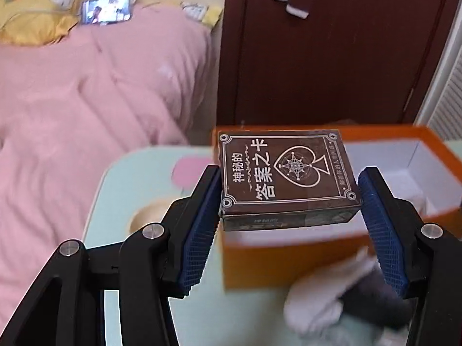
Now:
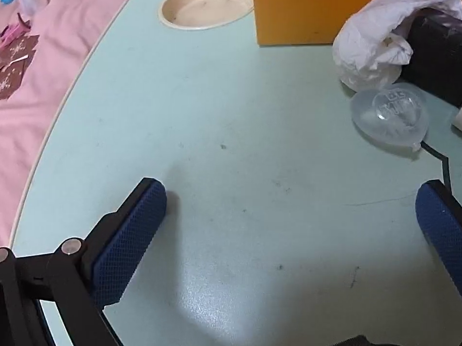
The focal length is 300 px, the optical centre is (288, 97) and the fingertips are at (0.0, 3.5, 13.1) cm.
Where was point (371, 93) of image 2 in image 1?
[313, 339]
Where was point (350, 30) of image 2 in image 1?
[298, 304]
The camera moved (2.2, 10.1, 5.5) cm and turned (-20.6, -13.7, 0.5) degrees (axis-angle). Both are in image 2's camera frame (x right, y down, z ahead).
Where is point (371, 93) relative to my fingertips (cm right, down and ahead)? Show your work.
Match in image 1: (313, 339)
Lens distortion: too large to triangulate
Depth by eye ≈ 14.2 cm
Right of the camera = (x − centre x) × depth / focal length = (371 − 288) × 14.2 / 300 = 3.9 cm
Down from the camera = (y − centre y) × depth / focal length = (93 − 97) × 14.2 / 300 = -0.2 cm
From the fingertips = (right, down, depth) − fingertips = (3.9, -0.2, 14.2) − (0.0, 3.5, 13.1) = (3.9, -3.7, 1.1) cm
Is that point where the fingertips would close? no
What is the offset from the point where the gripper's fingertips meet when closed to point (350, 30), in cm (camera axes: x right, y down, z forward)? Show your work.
Match in image 1: (298, 304)
Lens distortion: too large to triangulate
Depth by eye ≈ 13.6 cm
Right of the camera ≈ 2.9 cm
Down from the camera ≈ -3.2 cm
From the fingertips = (right, down, depth) − fingertips = (2.9, -3.2, 13.6) − (0.0, 3.5, 13.1) = (2.9, -6.7, 0.5) cm
Is that point where the fingertips would close? no
